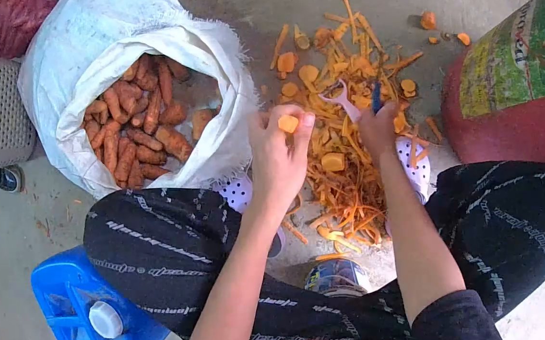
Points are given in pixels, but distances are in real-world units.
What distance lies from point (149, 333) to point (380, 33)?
32.61 inches

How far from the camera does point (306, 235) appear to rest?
2.297ft

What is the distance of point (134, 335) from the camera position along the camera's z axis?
440mm

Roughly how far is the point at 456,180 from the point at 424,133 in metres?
0.240

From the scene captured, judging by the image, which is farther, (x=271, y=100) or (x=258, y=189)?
(x=271, y=100)

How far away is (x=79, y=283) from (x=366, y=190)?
0.635m

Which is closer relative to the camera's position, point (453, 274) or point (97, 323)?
point (453, 274)

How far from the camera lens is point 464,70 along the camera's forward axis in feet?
1.568

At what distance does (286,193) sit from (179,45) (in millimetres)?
393

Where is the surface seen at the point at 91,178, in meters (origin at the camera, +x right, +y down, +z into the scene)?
(-0.419, 0.008, 0.590)

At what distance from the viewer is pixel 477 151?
1.604 ft

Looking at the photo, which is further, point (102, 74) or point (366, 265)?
point (366, 265)

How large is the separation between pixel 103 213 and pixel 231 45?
0.487 metres

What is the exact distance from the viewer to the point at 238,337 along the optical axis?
1.007ft

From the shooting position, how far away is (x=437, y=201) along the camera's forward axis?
0.461 metres

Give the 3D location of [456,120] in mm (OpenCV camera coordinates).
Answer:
(406, -122, 562)

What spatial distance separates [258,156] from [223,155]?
0.319 m

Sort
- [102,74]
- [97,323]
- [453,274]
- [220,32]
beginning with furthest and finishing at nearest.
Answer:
1. [220,32]
2. [102,74]
3. [97,323]
4. [453,274]

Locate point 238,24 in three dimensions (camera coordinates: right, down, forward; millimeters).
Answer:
(-92, -380, 698)

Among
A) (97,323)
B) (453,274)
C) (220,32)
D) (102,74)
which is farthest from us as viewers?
(220,32)

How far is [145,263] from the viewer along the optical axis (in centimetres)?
30.3

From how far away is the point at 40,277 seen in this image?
17.42 inches

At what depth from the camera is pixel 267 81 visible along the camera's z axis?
0.687 metres
